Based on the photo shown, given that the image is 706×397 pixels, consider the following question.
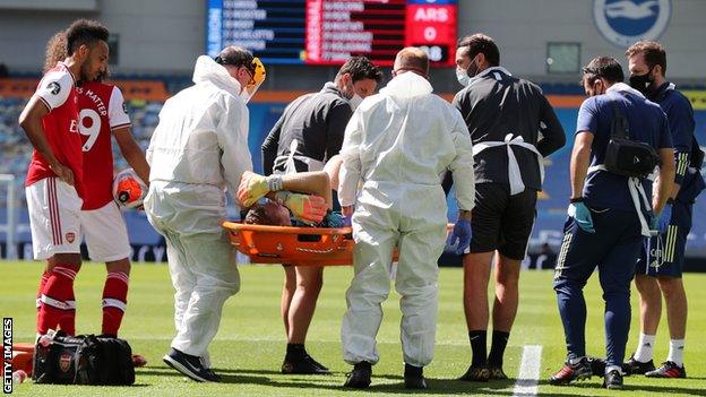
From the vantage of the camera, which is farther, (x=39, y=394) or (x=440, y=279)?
(x=440, y=279)

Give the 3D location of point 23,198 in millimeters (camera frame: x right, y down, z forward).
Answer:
(-7533, 0, 71687)

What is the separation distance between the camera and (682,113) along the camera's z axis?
21.3m

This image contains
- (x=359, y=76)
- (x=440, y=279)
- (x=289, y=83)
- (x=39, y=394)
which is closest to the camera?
(x=39, y=394)

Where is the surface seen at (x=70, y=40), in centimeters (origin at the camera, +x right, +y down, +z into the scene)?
(-178, -100, 1975)

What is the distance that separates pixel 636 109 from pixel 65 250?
3667 millimetres

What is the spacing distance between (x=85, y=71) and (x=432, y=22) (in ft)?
148

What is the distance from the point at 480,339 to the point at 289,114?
105 inches

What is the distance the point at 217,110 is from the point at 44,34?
5309cm

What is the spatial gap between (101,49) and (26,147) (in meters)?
52.9

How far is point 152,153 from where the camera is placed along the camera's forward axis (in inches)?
770

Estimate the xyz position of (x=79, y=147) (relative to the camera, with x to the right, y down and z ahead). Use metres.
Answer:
(-1.71, -0.32, 19.69)

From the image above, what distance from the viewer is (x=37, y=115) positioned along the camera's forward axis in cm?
1887

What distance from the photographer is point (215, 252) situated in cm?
1883

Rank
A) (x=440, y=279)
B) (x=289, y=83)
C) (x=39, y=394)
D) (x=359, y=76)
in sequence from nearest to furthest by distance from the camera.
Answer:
(x=39, y=394) → (x=359, y=76) → (x=440, y=279) → (x=289, y=83)

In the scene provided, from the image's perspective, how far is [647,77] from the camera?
21.2 m

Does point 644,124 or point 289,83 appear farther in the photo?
point 289,83

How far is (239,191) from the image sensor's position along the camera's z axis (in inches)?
717

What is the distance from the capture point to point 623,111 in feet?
64.1

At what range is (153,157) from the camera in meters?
19.3

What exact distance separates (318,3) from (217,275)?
154ft

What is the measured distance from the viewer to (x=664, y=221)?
21.1 meters
